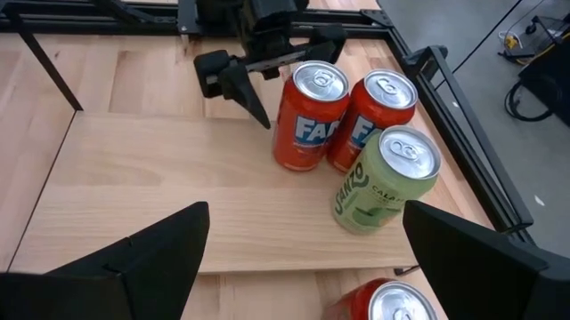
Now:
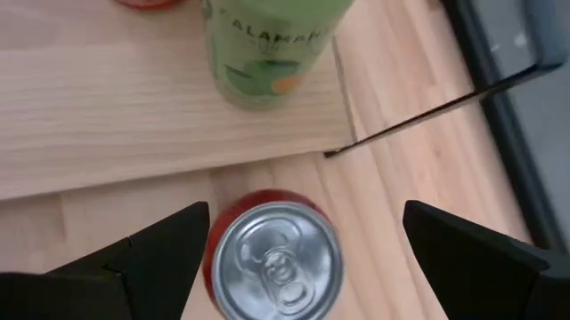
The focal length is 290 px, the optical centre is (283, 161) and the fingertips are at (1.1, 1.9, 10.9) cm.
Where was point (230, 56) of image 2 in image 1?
[363, 203]
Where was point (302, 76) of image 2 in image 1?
[394, 217]
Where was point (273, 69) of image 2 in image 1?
[385, 212]
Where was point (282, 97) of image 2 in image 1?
[379, 228]
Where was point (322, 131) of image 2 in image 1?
[396, 252]
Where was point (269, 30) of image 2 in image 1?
[388, 194]
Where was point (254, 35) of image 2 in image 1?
[383, 195]
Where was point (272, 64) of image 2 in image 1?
[388, 210]
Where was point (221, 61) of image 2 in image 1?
[354, 205]
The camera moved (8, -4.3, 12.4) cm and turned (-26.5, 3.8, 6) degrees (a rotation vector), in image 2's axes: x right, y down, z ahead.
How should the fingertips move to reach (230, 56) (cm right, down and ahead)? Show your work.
In image 1: (363, 203)
Lens distortion: small
Without the rotation = (363, 203) rotated by (26.5, -3.8, -6) degrees = (342, 58)
Disparity in x = 342 − 230 = 112 px
Pixels from centre = 342 − 283 = 59 px
Depth = (focal length × move right − pixels from centre × move ahead) / disparity = (290 × 8 − 59 × 12.4) / 112 = (2320 − 731.6) / 112 = 1588.4 / 112 = 14.2 cm
Right of the camera = (x − centre x) × depth / focal length = (230 − 283) × 14.2 / 290 = -2.6 cm
Down from the camera = (y − centre y) × depth / focal length = (56 − 161) × 14.2 / 290 = -5.1 cm
From the fingertips = (right, down, depth) − fingertips = (-2.6, -5.1, 14.2) − (1.1, 1.9, 10.9) = (-3.7, -7.0, 3.3) cm
Between the fingers? no
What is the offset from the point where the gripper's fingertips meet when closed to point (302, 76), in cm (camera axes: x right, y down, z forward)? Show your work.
In image 1: (394, 217)
Lens distortion: small
Without the rotation = (394, 217) rotated by (26.5, -3.8, -6) degrees = (373, 69)
Disparity in x = 373 − 302 = 71 px
Pixels from centre = 373 − 283 = 90 px
Depth = (focal length × move right − pixels from centre × move ahead) / disparity = (290 × 8 − 90 × 12.4) / 71 = (2320 − 1116) / 71 = 1204 / 71 = 17.0 cm
Right of the camera = (x − centre x) × depth / focal length = (302 − 283) × 17.0 / 290 = 1.1 cm
Down from the camera = (y − centre y) × depth / focal length = (76 − 161) × 17.0 / 290 = -5.0 cm
From the fingertips = (right, down, depth) − fingertips = (1.1, -5.0, 17.0) − (1.1, 1.9, 10.9) = (0.0, -6.9, 6.1) cm
Between the fingers? no
